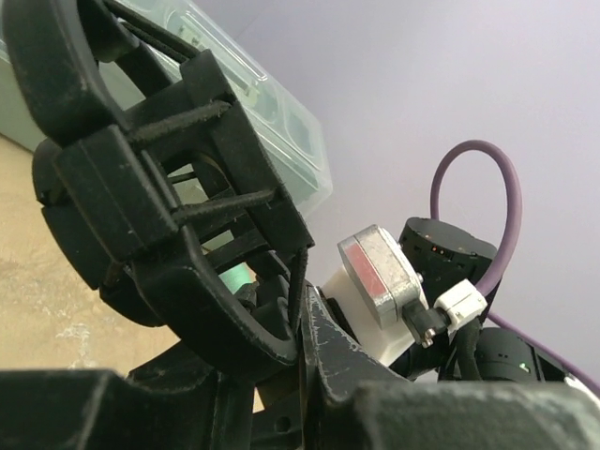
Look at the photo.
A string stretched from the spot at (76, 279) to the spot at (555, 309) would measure 23.9 inches.
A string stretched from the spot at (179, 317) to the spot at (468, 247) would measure 9.4 inches.
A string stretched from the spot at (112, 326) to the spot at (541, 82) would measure 24.3 inches.
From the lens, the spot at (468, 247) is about 10.5 inches away.
